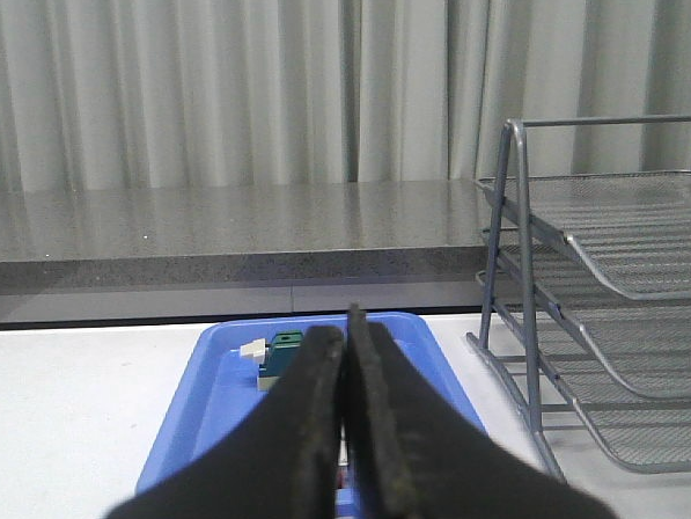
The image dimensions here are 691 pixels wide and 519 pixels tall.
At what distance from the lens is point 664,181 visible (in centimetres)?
66.2

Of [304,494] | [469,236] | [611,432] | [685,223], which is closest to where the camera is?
[304,494]

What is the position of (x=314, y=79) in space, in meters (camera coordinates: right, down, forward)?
(-0.070, -0.401, 1.247)

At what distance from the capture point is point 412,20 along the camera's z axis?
118.7cm

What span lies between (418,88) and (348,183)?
0.259 m

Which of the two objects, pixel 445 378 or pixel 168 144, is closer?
pixel 445 378

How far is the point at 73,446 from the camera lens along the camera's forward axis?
0.507 meters

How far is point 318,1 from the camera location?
119.2 cm

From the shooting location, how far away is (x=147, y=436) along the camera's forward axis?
1.705 ft

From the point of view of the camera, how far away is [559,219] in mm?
608

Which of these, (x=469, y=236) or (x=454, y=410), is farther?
(x=469, y=236)

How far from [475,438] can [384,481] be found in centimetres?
1.5

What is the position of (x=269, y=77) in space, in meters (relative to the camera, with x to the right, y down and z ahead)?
(-0.167, -0.398, 1.221)

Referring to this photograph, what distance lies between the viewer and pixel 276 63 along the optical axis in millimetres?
1201

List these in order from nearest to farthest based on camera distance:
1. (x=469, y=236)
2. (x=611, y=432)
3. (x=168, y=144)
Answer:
(x=611, y=432)
(x=469, y=236)
(x=168, y=144)

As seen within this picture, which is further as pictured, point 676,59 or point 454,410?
point 676,59

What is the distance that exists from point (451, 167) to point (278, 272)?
0.696 m

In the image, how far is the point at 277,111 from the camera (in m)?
1.231

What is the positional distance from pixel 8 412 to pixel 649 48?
1.335 metres

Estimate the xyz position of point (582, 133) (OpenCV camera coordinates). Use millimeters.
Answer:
(552, -293, 1319)

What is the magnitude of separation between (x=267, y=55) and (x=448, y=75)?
0.406m

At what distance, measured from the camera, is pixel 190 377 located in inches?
22.14

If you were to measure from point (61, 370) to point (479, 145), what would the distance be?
97.3 centimetres
